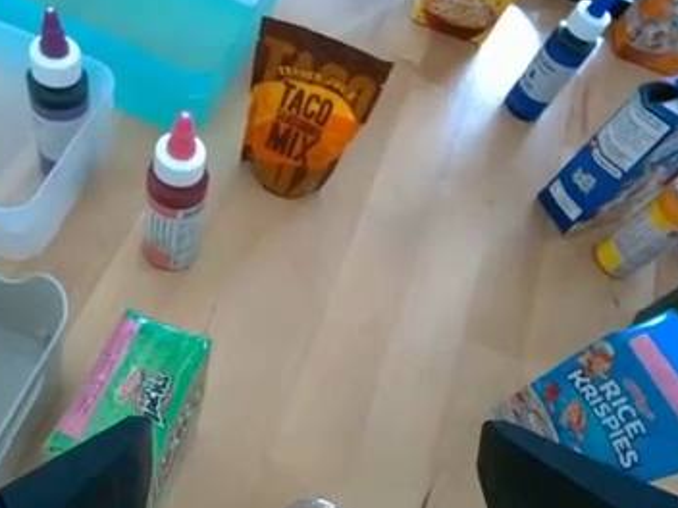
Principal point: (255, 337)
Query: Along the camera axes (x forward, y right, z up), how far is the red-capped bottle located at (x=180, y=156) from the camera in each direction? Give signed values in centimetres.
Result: (32.8, -4.0, 9.5)
